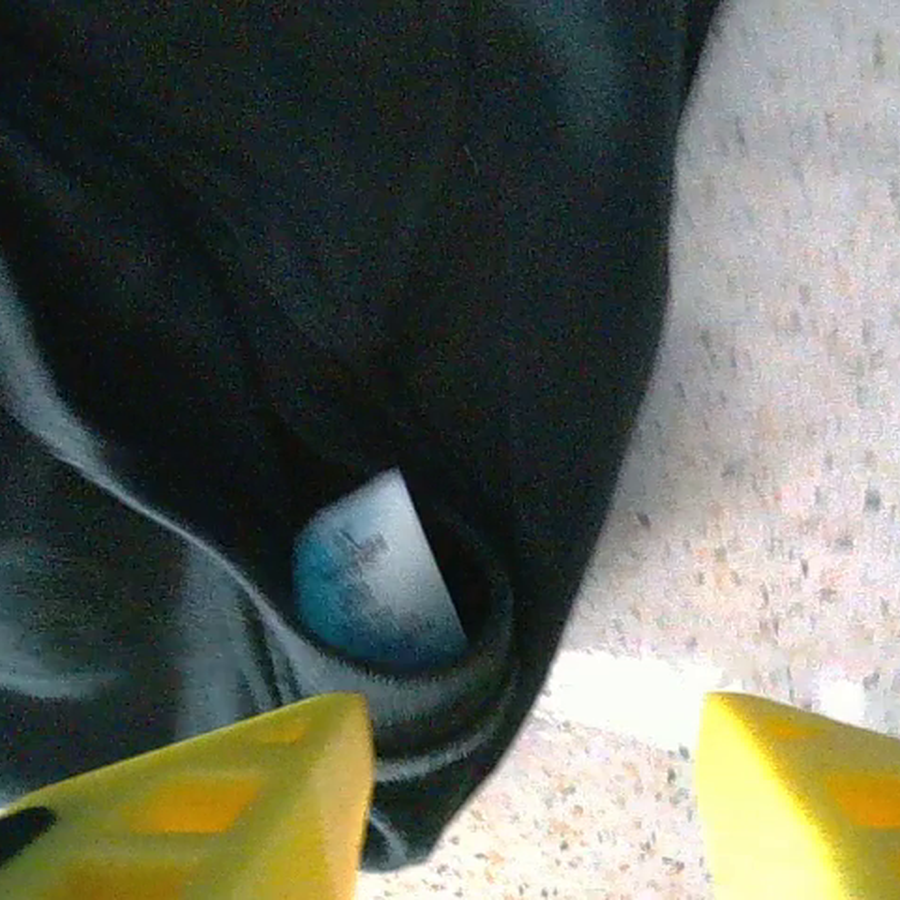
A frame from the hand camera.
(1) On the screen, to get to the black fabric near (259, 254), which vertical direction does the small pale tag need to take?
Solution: up
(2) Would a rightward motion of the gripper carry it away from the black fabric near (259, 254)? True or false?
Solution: true
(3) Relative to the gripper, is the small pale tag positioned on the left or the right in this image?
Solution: left
